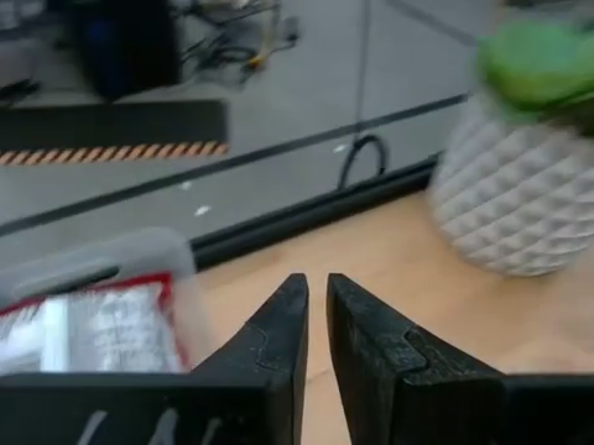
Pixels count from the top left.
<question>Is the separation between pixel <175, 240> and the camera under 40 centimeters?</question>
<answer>yep</answer>
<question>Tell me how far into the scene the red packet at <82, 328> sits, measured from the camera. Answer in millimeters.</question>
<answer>191</answer>
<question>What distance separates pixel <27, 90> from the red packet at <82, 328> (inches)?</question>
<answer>99.1</answer>
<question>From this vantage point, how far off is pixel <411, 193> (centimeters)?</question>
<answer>38.7</answer>
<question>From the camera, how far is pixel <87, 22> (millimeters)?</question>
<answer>1817</answer>
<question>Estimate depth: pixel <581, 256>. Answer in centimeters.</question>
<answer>34.2</answer>
